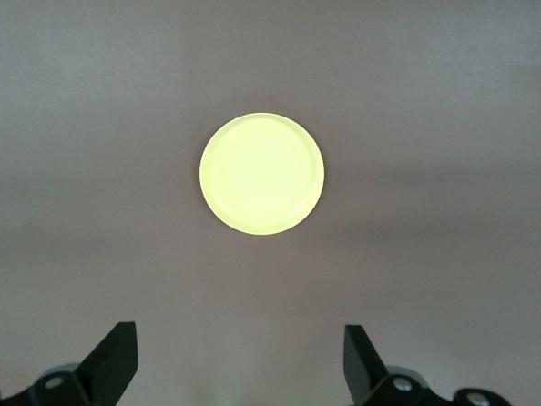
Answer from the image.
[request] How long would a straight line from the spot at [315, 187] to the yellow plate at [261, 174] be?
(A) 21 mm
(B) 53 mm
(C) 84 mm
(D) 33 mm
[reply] C
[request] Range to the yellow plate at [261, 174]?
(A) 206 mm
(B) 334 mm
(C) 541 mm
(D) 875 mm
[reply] C
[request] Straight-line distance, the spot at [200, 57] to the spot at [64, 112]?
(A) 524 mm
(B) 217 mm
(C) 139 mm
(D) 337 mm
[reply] B
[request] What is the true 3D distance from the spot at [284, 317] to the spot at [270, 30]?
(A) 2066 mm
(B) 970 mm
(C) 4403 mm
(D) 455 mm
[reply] D
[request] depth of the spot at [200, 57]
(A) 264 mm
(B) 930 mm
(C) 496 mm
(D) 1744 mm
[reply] C
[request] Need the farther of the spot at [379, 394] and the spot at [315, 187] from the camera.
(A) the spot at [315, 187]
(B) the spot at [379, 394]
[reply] A
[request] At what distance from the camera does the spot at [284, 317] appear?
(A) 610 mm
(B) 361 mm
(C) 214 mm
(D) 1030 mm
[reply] A
